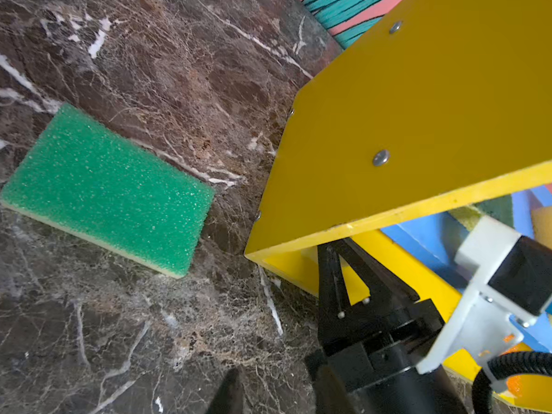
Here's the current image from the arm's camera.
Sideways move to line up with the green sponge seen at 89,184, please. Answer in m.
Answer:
left 0.116 m
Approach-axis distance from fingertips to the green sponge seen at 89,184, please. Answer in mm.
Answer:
123 mm
